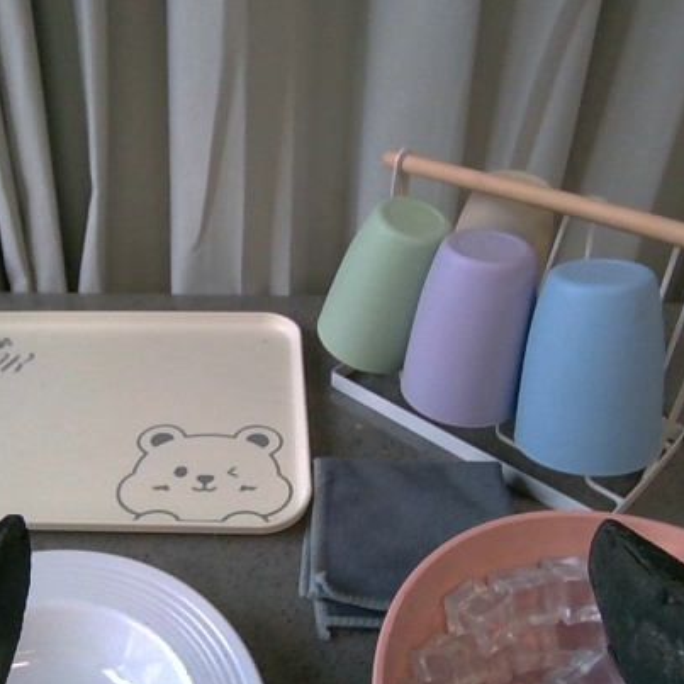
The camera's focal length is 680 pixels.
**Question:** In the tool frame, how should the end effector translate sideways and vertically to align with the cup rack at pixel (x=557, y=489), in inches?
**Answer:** Shift 7.3 in right and 8.0 in down.

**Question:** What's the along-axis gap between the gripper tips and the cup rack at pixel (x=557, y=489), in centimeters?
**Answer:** Estimated 26.4 cm.

